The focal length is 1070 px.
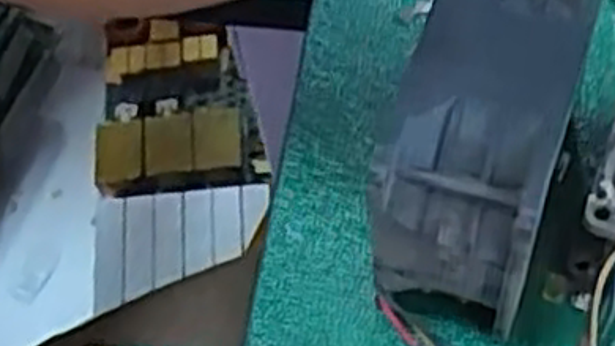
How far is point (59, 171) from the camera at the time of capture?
3.275 ft

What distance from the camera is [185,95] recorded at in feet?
3.33

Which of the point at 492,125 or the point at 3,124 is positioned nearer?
the point at 492,125

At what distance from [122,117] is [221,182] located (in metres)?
0.11

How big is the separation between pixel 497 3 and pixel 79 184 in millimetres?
785

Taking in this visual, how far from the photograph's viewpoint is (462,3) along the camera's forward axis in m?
0.25

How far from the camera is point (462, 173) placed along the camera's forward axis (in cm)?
24.0

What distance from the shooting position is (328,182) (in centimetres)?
32.8

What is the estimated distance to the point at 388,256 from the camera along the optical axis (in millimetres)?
265

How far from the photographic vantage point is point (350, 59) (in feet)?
1.13

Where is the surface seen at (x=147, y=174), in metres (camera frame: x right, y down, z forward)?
(-0.139, 0.001, 0.952)

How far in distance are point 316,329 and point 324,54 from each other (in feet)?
0.30

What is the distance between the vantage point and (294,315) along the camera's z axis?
30.7 centimetres

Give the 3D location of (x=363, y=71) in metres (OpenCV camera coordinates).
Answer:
(0.018, -0.032, 0.344)

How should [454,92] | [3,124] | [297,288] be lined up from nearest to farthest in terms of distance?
1. [454,92]
2. [297,288]
3. [3,124]

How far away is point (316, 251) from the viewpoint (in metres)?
0.32

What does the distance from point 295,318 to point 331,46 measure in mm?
92

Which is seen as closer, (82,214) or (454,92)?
(454,92)

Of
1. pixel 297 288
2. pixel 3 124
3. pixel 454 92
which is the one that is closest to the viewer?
pixel 454 92

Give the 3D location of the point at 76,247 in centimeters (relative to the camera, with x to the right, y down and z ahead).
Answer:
(-20.4, 6.6, 97.3)

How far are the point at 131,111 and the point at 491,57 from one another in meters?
0.77

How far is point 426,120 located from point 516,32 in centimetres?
3.1
